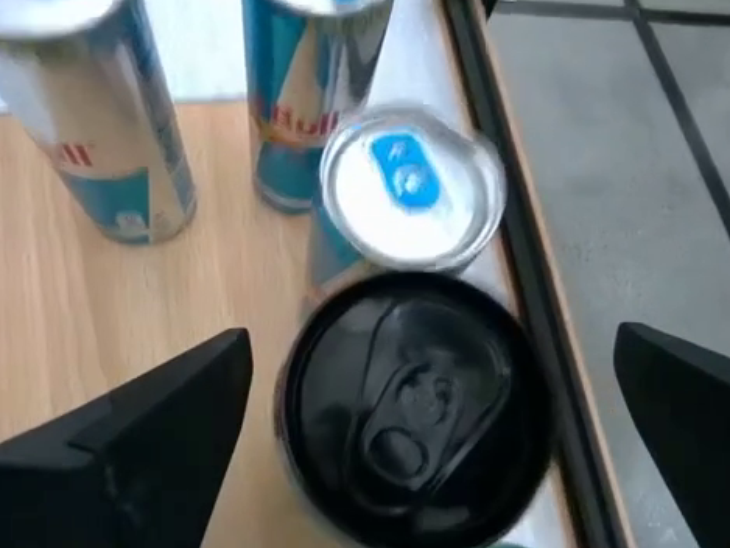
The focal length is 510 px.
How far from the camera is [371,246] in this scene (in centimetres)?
13.2

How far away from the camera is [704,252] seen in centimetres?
141.9

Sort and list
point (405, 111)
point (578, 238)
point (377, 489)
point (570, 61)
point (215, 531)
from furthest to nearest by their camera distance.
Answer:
1. point (570, 61)
2. point (578, 238)
3. point (215, 531)
4. point (405, 111)
5. point (377, 489)

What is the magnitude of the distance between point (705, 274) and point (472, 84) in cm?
135.6

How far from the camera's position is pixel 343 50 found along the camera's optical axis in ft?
0.570

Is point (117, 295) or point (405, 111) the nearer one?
point (405, 111)

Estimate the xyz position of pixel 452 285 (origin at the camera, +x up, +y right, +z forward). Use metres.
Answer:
(-0.003, 0.019, 0.107)

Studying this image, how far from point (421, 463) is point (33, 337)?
213 millimetres

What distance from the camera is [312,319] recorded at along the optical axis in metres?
0.099

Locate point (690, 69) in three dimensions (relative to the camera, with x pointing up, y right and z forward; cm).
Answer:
(72.6, 115.4, 172.7)

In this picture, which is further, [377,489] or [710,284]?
[710,284]

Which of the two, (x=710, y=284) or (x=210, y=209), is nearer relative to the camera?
(x=210, y=209)

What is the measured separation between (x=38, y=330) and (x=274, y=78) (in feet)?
0.523

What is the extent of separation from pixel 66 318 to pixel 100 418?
19.9cm

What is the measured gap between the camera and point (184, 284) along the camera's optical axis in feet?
0.836

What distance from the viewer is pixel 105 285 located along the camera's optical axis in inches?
9.75

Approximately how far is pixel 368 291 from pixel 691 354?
2.37 inches

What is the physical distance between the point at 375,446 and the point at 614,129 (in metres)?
1.718

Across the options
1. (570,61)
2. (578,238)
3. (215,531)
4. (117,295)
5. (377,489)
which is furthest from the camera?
(570,61)

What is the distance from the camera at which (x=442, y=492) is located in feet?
0.305

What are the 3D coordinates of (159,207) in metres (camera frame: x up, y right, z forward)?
(0.030, -0.093, 0.232)

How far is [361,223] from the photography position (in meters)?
0.134

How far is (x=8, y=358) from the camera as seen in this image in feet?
0.750
